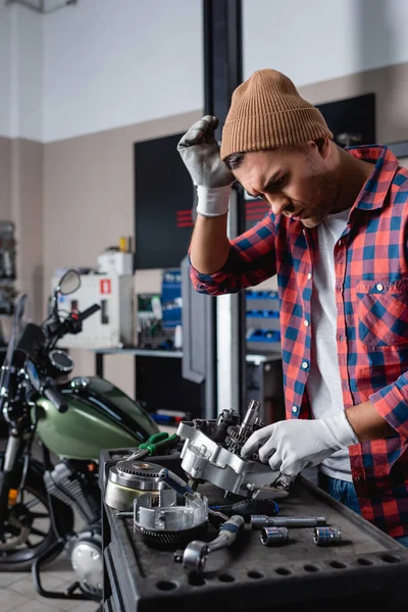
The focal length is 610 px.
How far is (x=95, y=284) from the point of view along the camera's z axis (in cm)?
431

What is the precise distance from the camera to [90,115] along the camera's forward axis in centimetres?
489

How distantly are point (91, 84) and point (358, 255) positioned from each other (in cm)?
428

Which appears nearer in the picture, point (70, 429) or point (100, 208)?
point (70, 429)

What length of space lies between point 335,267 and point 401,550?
585mm

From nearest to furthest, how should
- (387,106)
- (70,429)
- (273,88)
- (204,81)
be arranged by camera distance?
(273,88) < (70,429) < (204,81) < (387,106)

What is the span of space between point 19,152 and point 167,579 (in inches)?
192

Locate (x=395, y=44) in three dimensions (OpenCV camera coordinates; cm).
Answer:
(106, -146, 340)

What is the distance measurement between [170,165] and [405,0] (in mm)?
1820

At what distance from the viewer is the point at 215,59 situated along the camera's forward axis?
277 centimetres

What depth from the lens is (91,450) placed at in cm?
201

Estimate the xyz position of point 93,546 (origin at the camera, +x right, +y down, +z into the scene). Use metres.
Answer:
(-0.35, 0.77, 1.95)

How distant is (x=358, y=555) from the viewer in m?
0.69

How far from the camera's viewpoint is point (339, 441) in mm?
998

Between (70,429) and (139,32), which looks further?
(139,32)

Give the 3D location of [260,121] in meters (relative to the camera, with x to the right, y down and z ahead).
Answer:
(0.09, -0.31, 1.02)

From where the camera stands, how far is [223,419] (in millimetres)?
972

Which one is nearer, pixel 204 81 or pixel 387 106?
pixel 204 81

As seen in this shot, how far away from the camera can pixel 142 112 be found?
458 cm

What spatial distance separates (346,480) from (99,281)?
131 inches

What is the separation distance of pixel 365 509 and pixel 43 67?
500 centimetres

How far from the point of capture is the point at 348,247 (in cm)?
114

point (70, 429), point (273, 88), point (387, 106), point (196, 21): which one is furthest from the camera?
point (196, 21)
